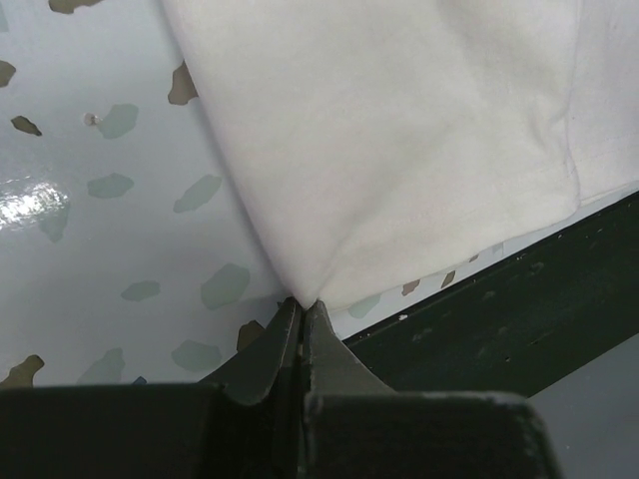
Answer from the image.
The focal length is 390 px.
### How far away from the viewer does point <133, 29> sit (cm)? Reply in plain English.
About 9.6 cm.

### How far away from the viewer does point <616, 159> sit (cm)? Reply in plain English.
About 17.5 cm.

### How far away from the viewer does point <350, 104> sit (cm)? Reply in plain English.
About 12.1 cm.

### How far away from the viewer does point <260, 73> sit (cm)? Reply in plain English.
About 10.8 cm.

